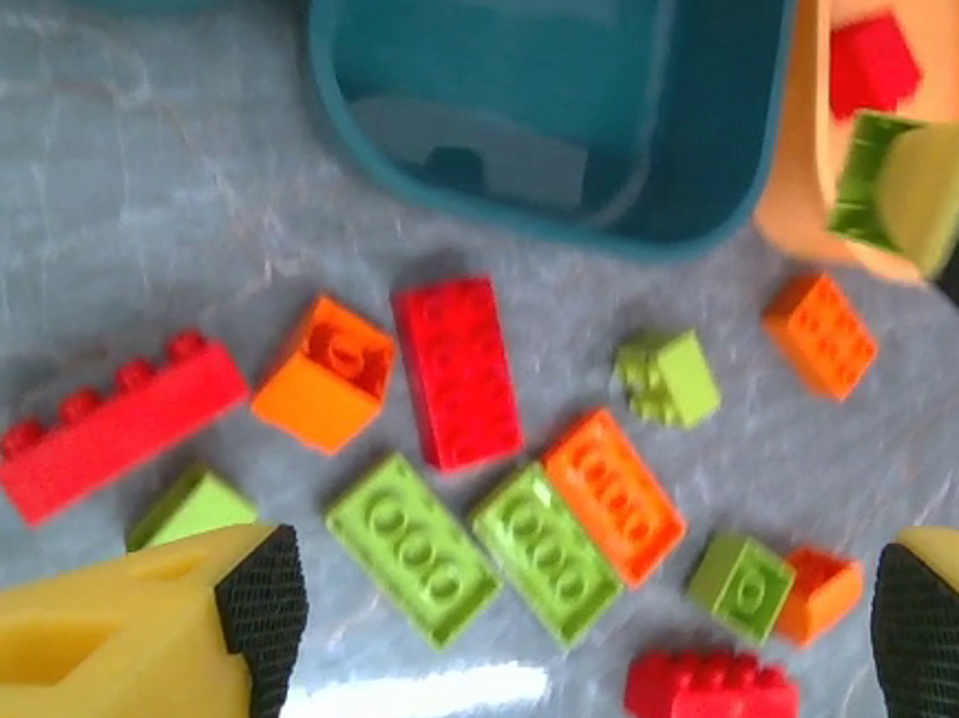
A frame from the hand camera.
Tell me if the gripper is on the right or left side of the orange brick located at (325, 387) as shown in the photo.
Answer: Right.
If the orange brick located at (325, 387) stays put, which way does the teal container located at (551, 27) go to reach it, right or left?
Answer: Left.
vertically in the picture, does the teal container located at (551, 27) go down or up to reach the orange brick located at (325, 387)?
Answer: Down.
